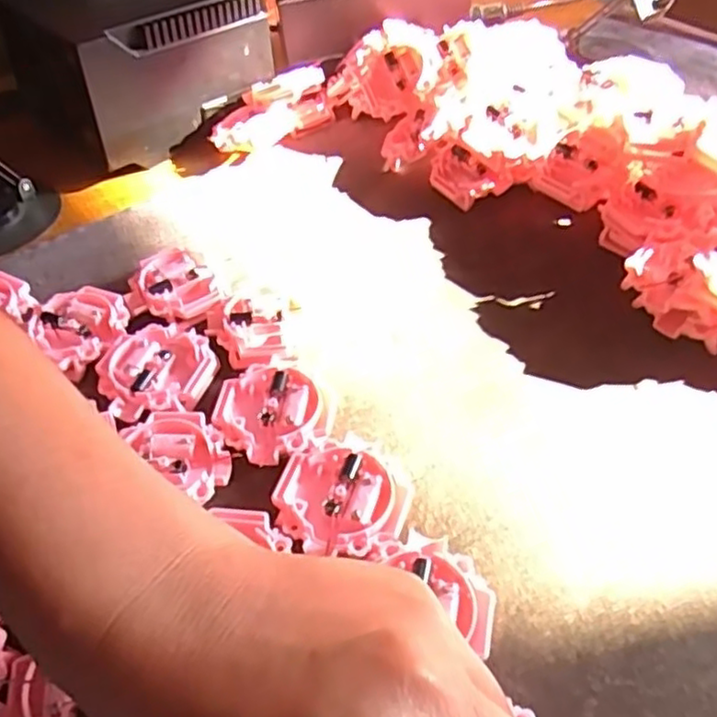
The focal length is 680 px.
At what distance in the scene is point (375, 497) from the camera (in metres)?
0.27

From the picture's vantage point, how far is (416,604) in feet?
0.58

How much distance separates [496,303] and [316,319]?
9.7 cm

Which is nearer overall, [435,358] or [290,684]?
[290,684]

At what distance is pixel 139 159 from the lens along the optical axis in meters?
0.46

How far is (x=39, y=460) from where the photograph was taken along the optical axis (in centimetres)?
19.2

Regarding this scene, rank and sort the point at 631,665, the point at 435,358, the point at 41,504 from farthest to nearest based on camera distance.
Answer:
the point at 435,358 > the point at 631,665 > the point at 41,504

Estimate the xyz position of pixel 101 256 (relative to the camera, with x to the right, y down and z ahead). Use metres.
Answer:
(-0.150, -0.060, 0.397)

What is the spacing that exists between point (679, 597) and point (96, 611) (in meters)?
0.21

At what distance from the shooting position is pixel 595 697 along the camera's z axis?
9.25 inches

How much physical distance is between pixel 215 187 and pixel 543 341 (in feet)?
0.78

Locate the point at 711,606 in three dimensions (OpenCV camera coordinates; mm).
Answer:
(131, 92, 254)

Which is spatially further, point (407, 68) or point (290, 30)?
point (290, 30)

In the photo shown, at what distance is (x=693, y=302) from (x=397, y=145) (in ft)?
0.68

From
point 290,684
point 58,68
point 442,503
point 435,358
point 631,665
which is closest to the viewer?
point 290,684

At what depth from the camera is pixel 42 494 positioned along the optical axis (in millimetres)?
186

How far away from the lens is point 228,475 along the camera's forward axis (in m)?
0.29

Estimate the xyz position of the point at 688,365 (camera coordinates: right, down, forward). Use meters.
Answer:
(0.158, 0.003, 0.328)

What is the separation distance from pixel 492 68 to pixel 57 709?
407 millimetres

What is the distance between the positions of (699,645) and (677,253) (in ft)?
0.63

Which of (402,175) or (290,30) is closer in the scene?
(402,175)

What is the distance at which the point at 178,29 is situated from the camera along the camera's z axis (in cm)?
44.1

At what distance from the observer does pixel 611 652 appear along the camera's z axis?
24.4 cm
